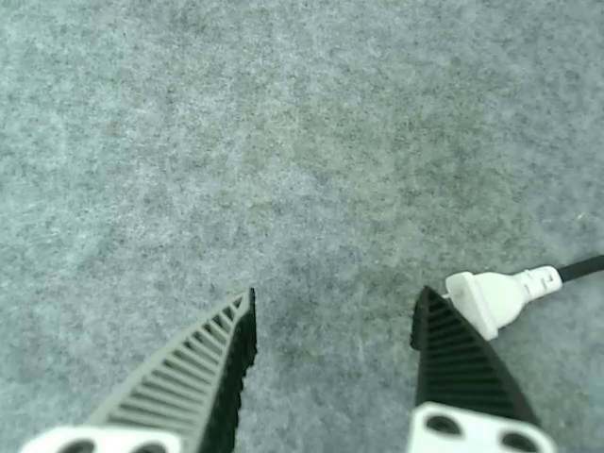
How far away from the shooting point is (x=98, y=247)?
0.517 feet

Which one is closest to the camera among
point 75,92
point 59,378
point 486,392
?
point 486,392

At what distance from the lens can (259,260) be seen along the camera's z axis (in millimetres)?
159

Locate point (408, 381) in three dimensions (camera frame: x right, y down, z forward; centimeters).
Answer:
(3.9, 5.5, 15.2)

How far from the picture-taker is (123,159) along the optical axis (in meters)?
0.17

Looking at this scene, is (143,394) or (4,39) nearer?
(143,394)

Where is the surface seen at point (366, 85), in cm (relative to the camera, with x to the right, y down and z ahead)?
(2.8, -5.9, 17.9)

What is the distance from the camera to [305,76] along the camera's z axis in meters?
0.18

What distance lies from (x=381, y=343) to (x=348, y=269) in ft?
0.10

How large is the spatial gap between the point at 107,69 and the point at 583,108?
0.20 m

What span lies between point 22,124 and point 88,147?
28 mm

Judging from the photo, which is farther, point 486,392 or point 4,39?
point 4,39

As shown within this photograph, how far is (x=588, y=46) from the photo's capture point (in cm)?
19.1

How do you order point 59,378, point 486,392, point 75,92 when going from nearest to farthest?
point 486,392 → point 59,378 → point 75,92

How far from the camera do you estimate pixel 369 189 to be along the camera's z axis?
16.9 cm

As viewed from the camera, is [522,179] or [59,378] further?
[522,179]

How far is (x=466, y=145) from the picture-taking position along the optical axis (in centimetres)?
17.6

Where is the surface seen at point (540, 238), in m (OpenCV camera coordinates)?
(0.094, 0.004, 0.168)

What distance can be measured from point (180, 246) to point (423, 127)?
0.356 ft

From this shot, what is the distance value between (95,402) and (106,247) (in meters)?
0.05

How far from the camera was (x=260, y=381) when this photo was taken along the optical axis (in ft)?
0.49

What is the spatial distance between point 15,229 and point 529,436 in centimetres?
17.1

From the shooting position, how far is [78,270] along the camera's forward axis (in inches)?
6.11
